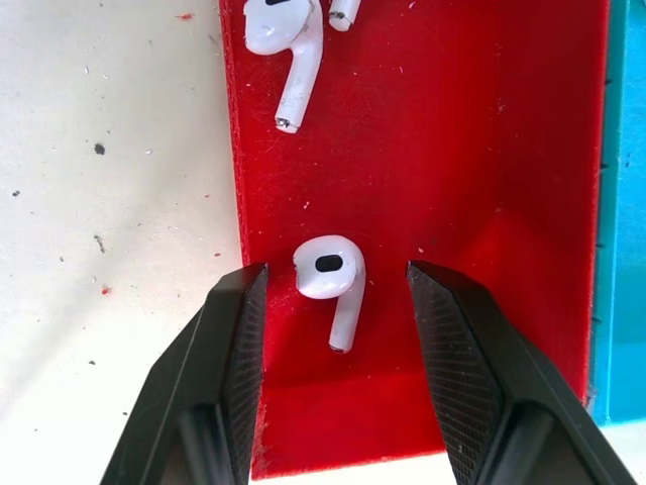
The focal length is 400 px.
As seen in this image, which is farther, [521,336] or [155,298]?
[155,298]

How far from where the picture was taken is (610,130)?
0.083 metres

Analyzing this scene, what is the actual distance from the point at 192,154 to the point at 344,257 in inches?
1.97

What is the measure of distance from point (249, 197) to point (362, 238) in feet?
0.107

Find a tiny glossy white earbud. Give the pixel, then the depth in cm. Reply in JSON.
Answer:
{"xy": [333, 283], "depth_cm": 10.1}

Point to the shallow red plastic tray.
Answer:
(474, 152)

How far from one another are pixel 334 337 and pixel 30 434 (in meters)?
0.095

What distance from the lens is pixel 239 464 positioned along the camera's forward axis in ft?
0.220

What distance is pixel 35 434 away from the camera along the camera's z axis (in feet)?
0.384

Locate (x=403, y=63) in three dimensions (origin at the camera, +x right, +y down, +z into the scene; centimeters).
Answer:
(2.2, -4.7, 10.4)

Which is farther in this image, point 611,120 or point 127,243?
point 127,243

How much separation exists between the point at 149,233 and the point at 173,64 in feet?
0.151

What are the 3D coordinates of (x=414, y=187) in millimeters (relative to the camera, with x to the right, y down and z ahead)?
(26, -15, 110)

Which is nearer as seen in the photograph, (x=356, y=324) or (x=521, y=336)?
(x=521, y=336)

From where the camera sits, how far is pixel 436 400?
3.22 inches

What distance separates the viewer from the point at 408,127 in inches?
4.23

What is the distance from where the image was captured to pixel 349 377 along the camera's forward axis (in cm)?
11.3

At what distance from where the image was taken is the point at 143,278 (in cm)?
11.4

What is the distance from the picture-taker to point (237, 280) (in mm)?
82
